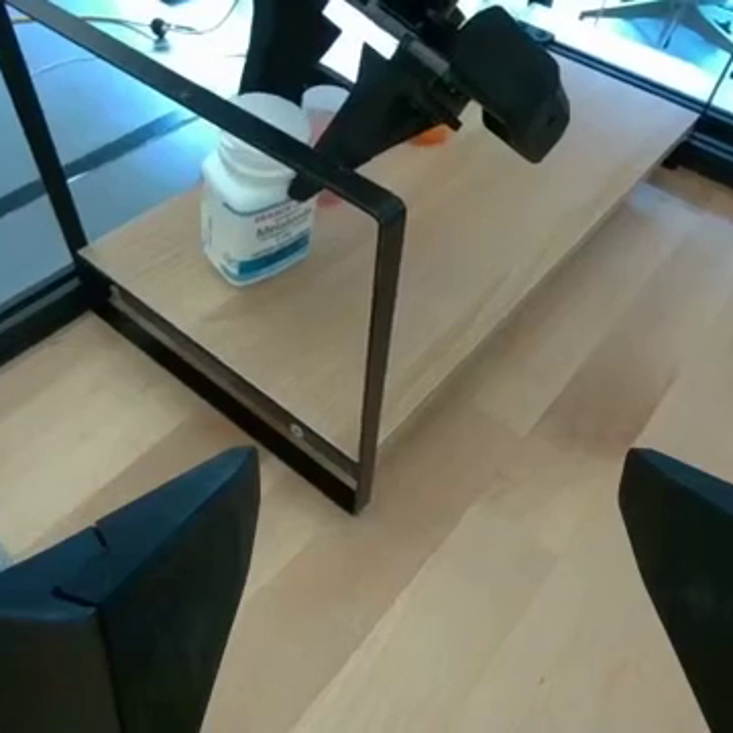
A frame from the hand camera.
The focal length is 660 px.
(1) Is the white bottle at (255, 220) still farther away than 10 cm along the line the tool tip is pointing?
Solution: Yep
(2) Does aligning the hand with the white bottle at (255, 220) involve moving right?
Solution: Nope
